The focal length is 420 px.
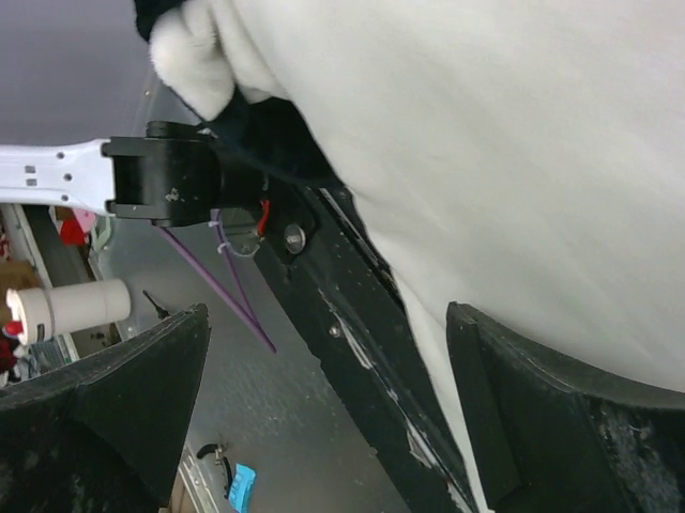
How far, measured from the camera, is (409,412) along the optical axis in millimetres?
365

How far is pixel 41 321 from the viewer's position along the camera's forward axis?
66.7 cm

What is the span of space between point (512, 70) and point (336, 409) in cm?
38.2

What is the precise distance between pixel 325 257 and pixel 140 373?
31.4cm

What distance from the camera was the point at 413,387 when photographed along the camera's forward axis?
0.359 meters

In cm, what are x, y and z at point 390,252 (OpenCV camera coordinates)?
(1.9, -0.3, 17.7)

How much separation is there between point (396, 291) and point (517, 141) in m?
0.254

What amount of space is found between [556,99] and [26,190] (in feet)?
1.277

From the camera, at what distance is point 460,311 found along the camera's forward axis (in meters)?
0.134

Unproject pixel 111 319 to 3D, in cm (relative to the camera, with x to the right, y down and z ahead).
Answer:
(-42.0, 10.7, 74.5)

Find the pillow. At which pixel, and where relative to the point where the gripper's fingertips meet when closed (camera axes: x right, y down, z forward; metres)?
(514, 160), offset (0.053, -0.047, -0.033)

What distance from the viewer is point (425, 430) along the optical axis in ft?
1.169

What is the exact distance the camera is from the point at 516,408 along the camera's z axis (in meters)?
0.090

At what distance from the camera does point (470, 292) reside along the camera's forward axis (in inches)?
5.89

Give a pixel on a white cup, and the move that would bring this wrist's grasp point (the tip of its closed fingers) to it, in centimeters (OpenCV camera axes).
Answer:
[70, 310], offset (-45.5, 6.6, 54.4)

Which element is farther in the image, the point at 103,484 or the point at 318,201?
the point at 318,201

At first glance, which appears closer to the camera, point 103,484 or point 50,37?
point 103,484

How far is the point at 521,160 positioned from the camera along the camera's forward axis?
11.4cm
